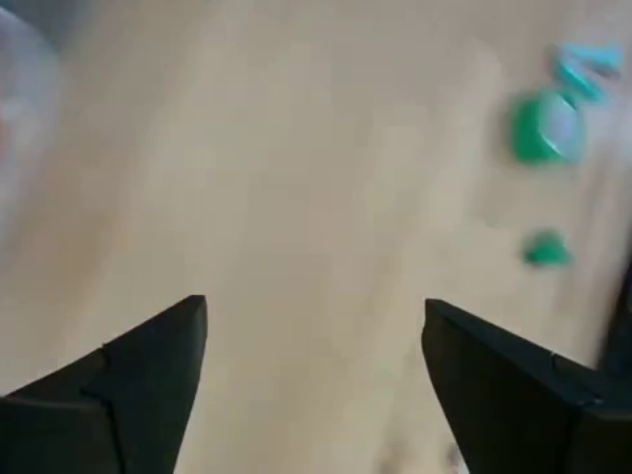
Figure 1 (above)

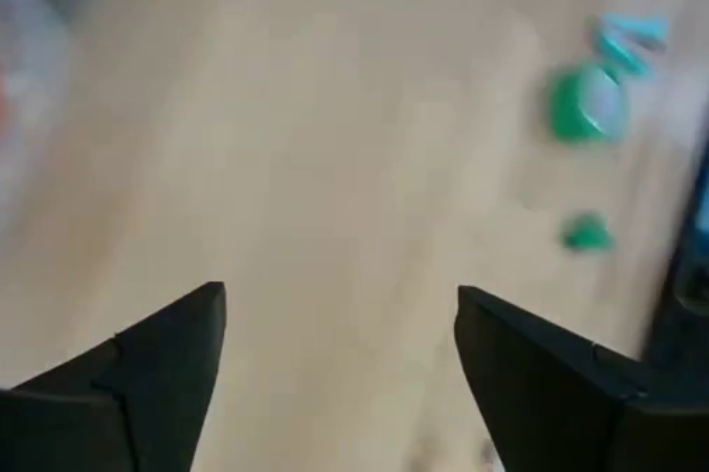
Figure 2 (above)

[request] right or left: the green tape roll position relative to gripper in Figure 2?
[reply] right
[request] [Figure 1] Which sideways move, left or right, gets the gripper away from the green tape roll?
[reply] left
